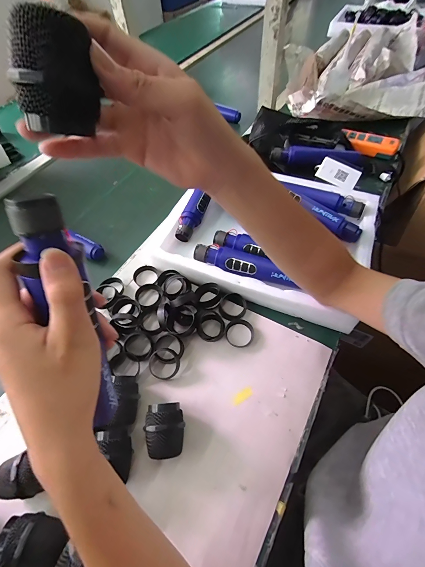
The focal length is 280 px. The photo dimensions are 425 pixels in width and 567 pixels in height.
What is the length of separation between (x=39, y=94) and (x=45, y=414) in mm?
179

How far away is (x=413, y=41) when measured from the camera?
3.307 ft

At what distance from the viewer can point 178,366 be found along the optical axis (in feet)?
1.322

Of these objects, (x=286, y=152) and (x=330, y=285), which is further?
(x=286, y=152)

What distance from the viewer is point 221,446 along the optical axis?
1.164ft

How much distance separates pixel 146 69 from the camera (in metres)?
0.196

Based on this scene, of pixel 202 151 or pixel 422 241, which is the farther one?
pixel 422 241

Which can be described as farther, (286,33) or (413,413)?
(286,33)

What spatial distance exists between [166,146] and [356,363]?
23.54 inches

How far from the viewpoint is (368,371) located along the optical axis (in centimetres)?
60.4

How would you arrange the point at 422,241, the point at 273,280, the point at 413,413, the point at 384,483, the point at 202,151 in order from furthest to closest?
1. the point at 422,241
2. the point at 273,280
3. the point at 384,483
4. the point at 413,413
5. the point at 202,151

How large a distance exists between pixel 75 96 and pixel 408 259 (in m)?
0.824

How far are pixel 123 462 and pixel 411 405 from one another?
325 mm

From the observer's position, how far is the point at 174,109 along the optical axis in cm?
18.4

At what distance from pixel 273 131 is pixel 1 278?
646mm

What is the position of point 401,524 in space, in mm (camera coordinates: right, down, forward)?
(202, 257, 301)

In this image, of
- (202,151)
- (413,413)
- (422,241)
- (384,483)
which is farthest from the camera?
(422,241)

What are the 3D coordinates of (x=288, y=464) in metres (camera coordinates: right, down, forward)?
(0.091, 0.218, 0.339)

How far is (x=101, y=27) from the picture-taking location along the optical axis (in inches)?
7.22

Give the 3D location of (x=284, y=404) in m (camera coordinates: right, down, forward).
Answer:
(0.097, 0.162, 0.378)

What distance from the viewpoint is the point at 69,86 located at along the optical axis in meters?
0.160

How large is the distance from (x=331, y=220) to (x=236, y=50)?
131.1 cm

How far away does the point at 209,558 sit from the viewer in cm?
29.2
